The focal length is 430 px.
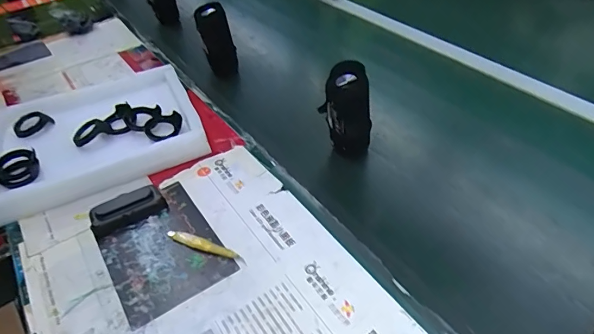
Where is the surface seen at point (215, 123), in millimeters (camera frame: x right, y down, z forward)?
(-158, -85, 833)

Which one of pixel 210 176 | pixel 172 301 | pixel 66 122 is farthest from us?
pixel 66 122

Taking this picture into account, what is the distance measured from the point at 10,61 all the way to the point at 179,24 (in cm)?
45.8

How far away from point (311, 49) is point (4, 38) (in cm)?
94.1

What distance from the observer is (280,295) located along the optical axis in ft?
1.730

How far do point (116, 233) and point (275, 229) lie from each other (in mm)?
235

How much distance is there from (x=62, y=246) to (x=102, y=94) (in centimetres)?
37.6

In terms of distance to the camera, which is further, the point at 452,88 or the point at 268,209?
the point at 452,88

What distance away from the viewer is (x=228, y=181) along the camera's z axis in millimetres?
695

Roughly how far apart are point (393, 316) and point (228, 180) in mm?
337

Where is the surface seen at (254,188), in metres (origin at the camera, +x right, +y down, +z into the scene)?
(-0.066, 0.034, 0.674)

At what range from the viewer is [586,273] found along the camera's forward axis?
53.3 cm

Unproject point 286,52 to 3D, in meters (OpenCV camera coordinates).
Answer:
(-0.029, -0.334, 1.241)

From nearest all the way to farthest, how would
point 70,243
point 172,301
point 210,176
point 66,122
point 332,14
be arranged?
point 172,301
point 70,243
point 210,176
point 66,122
point 332,14

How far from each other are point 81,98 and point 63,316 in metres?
0.515

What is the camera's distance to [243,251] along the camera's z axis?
589 mm

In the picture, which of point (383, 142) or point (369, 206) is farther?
point (383, 142)

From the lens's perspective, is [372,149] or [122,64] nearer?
[372,149]

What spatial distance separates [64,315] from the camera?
1.754 ft

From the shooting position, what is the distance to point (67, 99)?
883 millimetres

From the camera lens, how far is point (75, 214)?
670mm

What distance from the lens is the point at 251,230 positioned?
607 mm

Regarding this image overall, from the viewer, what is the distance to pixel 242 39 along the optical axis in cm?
101.7
